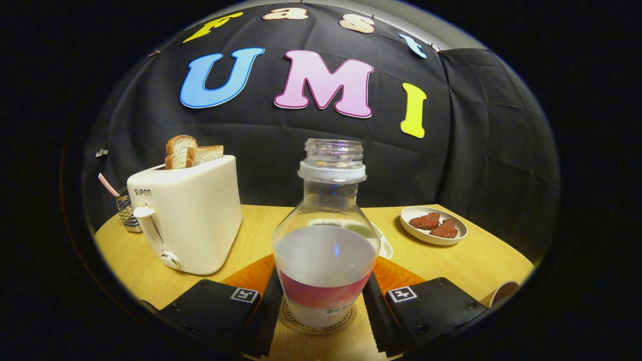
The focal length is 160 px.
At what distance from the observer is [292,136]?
0.479 m

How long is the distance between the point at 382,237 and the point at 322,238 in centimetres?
26.2

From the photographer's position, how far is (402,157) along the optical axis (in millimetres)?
631

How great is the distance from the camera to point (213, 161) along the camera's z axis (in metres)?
0.204

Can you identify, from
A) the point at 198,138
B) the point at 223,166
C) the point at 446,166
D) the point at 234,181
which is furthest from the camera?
the point at 446,166

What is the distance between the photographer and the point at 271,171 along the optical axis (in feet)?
1.609

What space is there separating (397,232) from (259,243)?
1.007 ft

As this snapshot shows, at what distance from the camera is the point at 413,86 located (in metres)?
0.555

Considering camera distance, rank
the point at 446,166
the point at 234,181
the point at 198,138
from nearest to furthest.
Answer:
the point at 234,181
the point at 198,138
the point at 446,166

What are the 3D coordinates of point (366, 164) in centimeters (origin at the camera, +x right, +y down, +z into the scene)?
(15.4, -9.7, 58.5)

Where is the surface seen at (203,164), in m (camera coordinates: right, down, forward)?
(-0.160, -0.035, 0.172)

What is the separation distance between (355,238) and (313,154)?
0.054 metres

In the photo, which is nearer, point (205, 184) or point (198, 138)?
point (205, 184)

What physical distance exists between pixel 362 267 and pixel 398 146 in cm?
65.2

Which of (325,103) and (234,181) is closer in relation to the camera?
(234,181)

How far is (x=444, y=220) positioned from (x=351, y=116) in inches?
19.25

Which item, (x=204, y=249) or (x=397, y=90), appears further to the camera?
(x=397, y=90)

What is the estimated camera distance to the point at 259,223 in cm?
33.0

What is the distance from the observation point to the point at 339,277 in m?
0.072

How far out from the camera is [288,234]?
0.274 feet

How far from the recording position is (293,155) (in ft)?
1.630

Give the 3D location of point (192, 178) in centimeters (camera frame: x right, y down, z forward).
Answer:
(-14.0, -1.0, 13.2)

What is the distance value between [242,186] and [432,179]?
34.65 inches
